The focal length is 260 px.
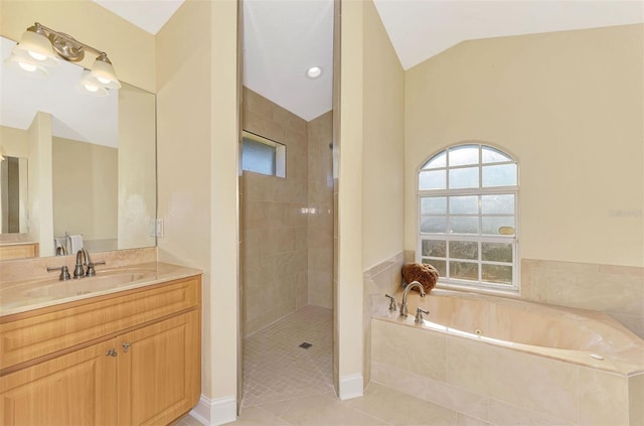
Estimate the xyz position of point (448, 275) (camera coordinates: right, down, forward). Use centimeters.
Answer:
(134, 66, 279)

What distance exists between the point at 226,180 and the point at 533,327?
8.66 feet

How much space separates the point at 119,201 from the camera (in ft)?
5.69

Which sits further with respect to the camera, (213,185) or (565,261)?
(565,261)

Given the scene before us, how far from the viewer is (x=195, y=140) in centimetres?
160

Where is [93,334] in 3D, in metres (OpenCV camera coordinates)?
(-0.99, 0.53, 1.13)

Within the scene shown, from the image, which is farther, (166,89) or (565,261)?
(565,261)

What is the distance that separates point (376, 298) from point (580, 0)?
2.72 m

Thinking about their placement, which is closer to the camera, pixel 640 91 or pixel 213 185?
pixel 213 185

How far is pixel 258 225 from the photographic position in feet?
9.18

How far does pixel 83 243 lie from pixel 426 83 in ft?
10.7

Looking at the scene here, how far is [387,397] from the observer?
1.78m

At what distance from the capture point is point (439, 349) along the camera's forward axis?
5.68ft

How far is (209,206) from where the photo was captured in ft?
5.00

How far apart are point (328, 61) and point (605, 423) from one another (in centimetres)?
299

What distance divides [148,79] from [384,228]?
212 centimetres

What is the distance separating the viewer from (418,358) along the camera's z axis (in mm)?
1795

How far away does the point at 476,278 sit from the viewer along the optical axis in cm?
266

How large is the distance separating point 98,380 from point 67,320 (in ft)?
1.02

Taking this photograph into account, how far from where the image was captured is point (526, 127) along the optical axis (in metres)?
2.38

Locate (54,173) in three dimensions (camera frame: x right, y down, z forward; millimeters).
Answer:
(-1523, -224, 1493)
